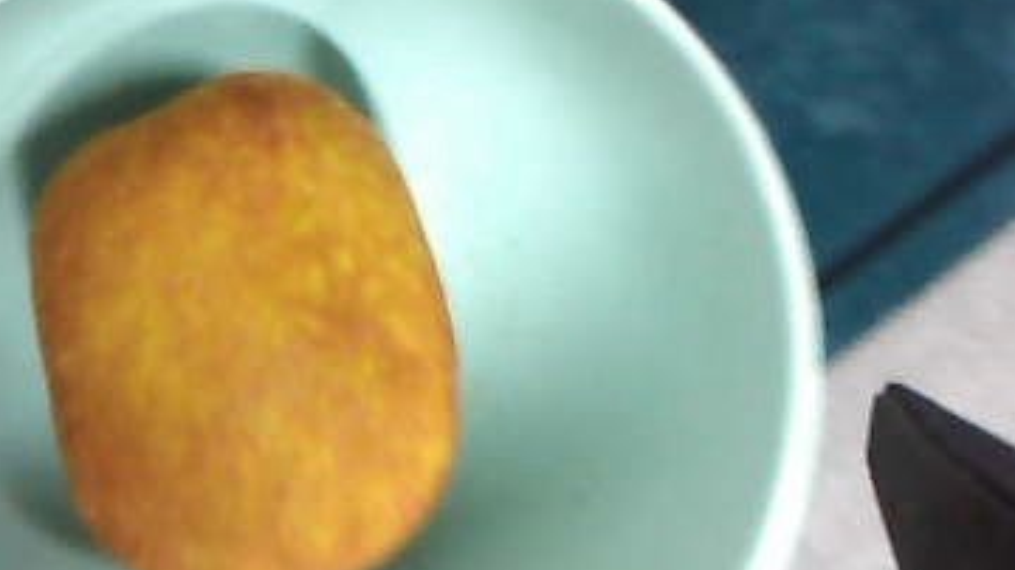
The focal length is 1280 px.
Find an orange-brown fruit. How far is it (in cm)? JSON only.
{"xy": [246, 331], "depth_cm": 16.1}
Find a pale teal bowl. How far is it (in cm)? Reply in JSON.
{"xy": [610, 91], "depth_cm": 17.8}
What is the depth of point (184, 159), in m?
0.168
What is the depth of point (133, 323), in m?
0.161
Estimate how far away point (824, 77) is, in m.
0.218
